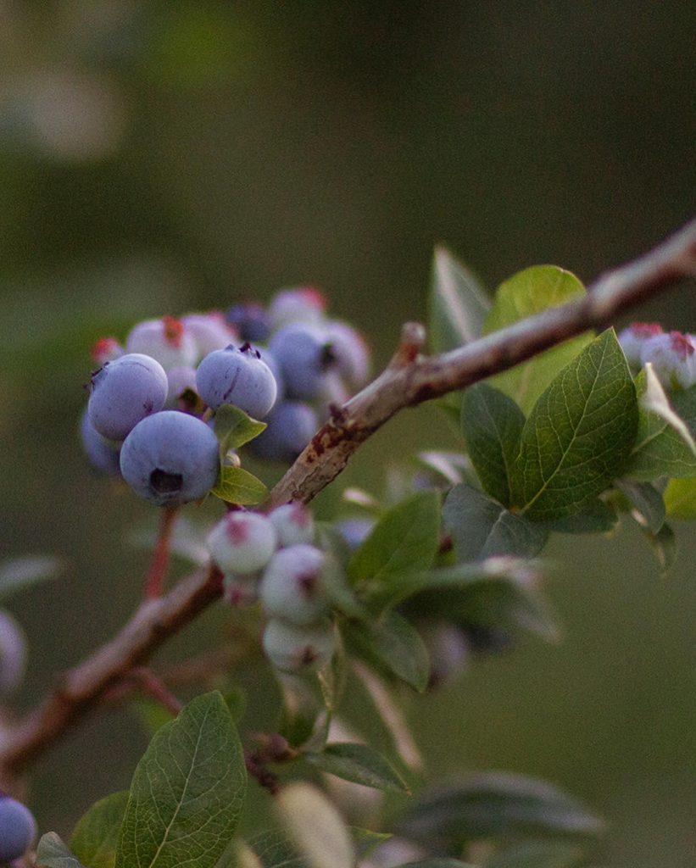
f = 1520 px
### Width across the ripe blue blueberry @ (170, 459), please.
1.4 cm

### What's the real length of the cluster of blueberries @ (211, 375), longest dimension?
4.7 cm

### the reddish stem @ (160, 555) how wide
0.3 cm

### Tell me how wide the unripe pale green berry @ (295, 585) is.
1.1 cm

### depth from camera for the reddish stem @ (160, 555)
27.2 cm

